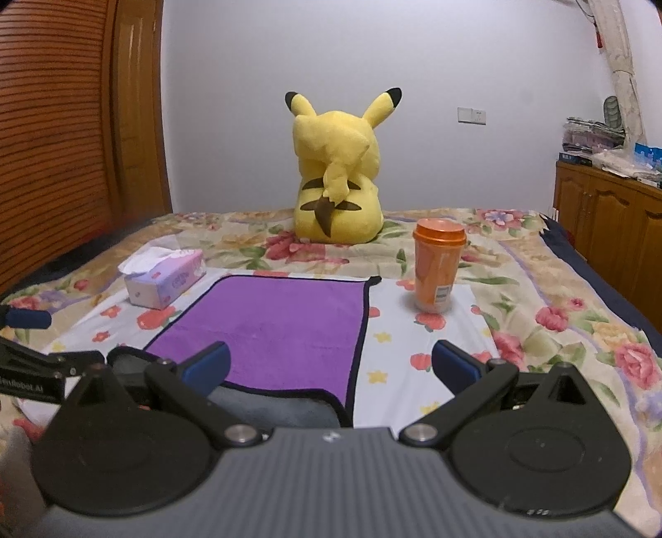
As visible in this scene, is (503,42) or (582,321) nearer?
(582,321)

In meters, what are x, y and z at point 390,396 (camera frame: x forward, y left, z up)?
(0.307, -0.062, -0.134)

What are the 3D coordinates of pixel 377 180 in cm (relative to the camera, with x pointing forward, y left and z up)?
(169.8, -25.4, 52.6)

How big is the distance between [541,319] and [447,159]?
4.506 ft

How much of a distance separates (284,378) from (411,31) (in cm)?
182.1

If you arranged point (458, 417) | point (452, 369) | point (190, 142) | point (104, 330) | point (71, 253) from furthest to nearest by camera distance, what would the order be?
point (190, 142) → point (71, 253) → point (104, 330) → point (452, 369) → point (458, 417)

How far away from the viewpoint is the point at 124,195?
2.980 ft

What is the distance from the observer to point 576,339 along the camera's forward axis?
0.376 metres

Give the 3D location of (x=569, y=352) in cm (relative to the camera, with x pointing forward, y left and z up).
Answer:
(35.0, -35.6, -12.2)

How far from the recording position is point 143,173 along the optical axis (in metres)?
1.605

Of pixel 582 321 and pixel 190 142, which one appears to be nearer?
pixel 582 321

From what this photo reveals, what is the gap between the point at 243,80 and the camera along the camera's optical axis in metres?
1.539

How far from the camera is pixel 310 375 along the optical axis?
33.9 centimetres

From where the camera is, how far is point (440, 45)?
4.239 feet

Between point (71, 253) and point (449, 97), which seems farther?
point (449, 97)

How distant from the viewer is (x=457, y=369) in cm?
10.3

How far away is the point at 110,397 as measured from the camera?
6.2cm

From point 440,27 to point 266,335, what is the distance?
182.3 centimetres

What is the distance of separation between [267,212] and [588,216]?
1.547 metres

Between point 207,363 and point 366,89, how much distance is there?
5.728ft

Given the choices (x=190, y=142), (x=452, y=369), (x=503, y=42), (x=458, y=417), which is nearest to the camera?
(x=458, y=417)

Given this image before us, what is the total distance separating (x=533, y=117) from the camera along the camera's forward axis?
134.2 cm

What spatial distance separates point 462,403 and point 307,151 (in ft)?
2.408
